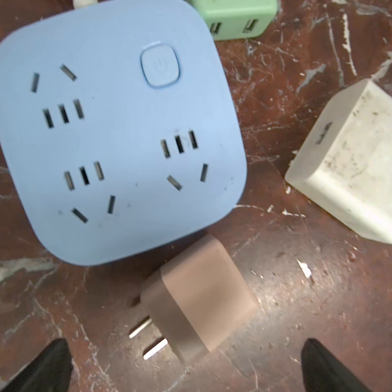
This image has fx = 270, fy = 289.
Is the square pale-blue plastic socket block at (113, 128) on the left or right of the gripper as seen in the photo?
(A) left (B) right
(A) left

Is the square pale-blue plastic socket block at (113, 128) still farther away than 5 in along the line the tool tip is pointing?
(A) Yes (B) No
(B) No

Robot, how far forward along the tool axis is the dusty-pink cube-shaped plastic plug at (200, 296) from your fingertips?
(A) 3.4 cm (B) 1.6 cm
(A) 3.4 cm

